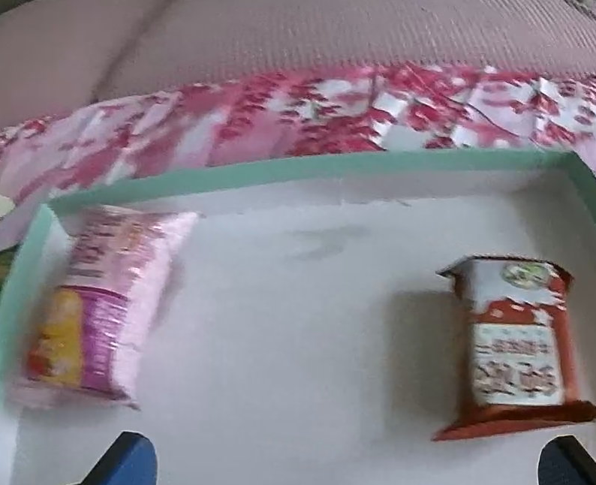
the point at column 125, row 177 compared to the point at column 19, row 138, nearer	point at column 125, row 177
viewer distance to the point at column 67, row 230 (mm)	245
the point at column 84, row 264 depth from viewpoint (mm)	183
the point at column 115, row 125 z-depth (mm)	329
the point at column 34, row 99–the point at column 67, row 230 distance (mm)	302
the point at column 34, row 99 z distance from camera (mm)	443
